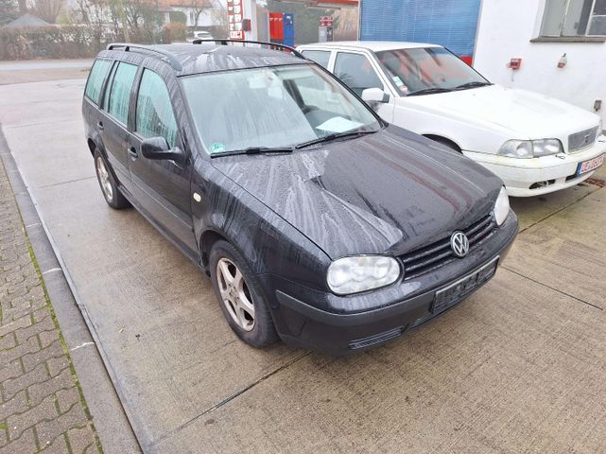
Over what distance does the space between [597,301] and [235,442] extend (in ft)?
8.51

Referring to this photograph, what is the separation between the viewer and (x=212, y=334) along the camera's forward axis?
2.81 metres

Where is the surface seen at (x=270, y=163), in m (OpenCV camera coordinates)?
(-0.19, -0.38, 2.56)

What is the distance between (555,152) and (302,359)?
3.08m

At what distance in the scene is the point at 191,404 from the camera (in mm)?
2291

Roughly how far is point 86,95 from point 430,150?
12.7 feet

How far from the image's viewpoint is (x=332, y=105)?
3.32m

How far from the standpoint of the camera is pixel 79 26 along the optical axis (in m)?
31.1

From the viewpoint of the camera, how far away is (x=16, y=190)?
539 centimetres

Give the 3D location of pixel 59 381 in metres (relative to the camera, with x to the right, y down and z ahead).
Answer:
(-1.41, 0.89, 2.47)

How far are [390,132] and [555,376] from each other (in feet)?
6.24

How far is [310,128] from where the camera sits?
9.75ft

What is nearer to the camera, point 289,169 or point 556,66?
point 289,169

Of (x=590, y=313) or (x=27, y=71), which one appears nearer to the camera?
(x=590, y=313)

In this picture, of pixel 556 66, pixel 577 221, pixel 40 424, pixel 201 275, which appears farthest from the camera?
pixel 556 66

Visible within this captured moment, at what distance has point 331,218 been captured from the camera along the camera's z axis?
2.12 metres

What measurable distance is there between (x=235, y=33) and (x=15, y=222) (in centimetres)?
1092

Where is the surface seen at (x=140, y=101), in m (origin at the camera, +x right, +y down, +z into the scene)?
(-1.26, -0.97, 3.32)

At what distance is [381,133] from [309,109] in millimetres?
557

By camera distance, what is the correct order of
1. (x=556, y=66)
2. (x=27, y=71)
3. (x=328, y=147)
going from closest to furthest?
(x=328, y=147) < (x=556, y=66) < (x=27, y=71)

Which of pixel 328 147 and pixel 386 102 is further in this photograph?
pixel 386 102

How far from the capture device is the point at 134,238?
407 cm

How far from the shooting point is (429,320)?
7.38 ft
